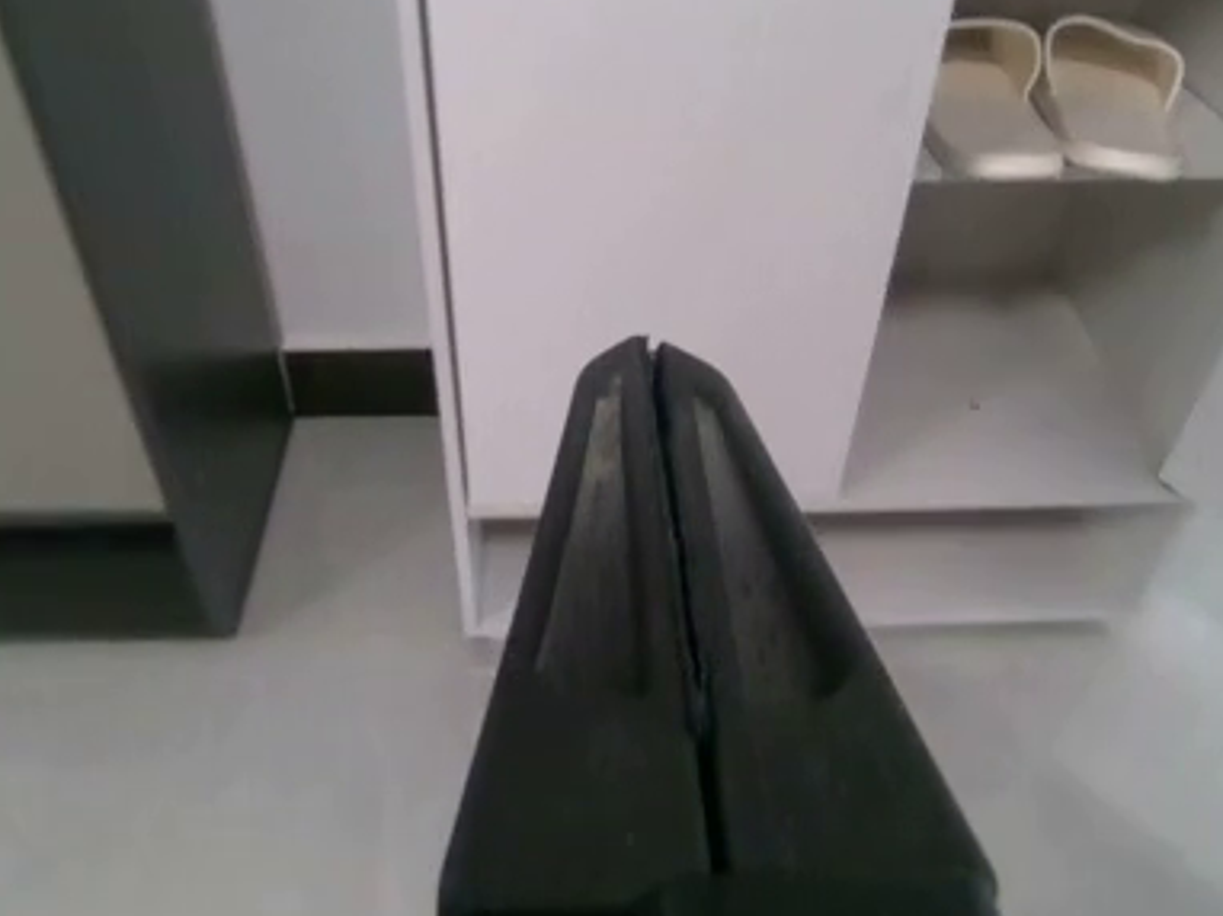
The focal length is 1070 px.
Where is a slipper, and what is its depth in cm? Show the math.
Pixel: (1106, 91)
Edge pixels: (1035, 95), (1173, 99)
Size in the image = sqrt((1173 - 1035)^2 + (99 - 95)^2) = 138 px
Actual size: about 8.1 cm
Distance = focal length * actual size / size in the image = 1070 * 8.1 / 138 = 62.8 cm
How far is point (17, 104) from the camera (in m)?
0.50
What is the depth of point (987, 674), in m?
0.76
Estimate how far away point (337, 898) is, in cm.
65.9
